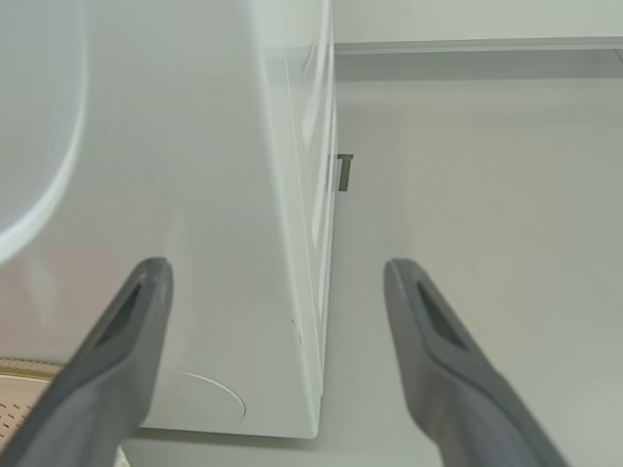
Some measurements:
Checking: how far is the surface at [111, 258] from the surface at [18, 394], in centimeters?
18 centimeters
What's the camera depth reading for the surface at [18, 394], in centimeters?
38 centimeters
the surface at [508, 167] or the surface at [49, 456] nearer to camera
the surface at [49, 456]
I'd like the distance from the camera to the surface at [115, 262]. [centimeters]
29 centimeters
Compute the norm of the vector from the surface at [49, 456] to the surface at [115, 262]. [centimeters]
24 centimeters
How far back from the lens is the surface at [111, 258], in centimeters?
29 centimeters
